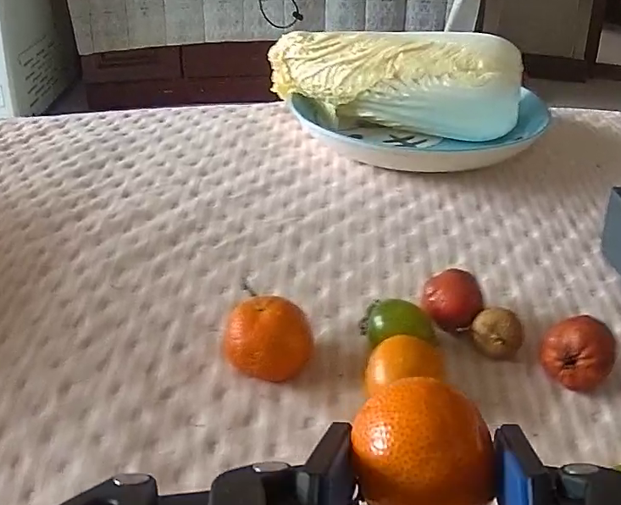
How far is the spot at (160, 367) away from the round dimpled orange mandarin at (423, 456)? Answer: 7.3 inches
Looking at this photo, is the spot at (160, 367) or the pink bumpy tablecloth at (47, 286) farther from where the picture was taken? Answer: the pink bumpy tablecloth at (47, 286)
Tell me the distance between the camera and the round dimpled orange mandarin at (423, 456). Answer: 5.0 inches
